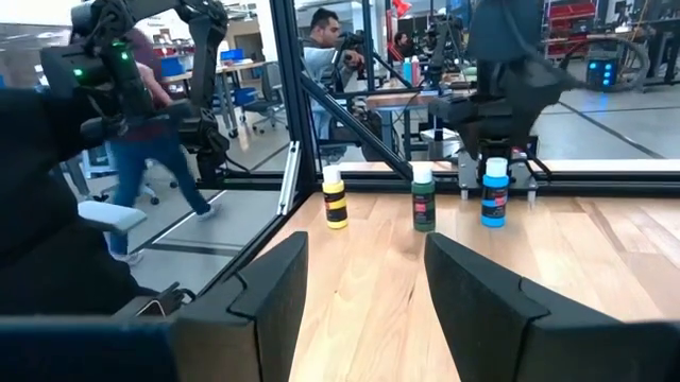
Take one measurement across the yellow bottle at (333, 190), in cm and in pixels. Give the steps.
True size ≈ 10.3 cm
Edges: (330, 165), (339, 228)
Size in the image = √((339 − 330)² + (228 − 165)²) = 64 px
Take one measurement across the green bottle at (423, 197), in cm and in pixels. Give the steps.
True size ≈ 10.1 cm
Edges: (423, 165), (423, 231)
Size in the image = 231 − 165 = 66 px
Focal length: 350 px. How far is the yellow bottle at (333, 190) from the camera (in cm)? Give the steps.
Distance from the camera = focal length × true size / size in the image = 350 × 10.3 / 64 = 56.3 cm
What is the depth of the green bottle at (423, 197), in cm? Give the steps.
Distance from the camera = focal length × true size / size in the image = 350 × 10.1 / 66 = 53.6 cm
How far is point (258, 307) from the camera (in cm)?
6.1
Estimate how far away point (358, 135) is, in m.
0.64
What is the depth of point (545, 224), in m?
0.50
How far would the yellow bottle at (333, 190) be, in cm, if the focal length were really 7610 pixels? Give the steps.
Distance from the camera = focal length × true size / size in the image = 7610 × 10.3 / 64 = 1224.7 cm
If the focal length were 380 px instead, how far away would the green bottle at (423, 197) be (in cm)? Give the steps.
Distance from the camera = focal length × true size / size in the image = 380 × 10.1 / 66 = 58.2 cm
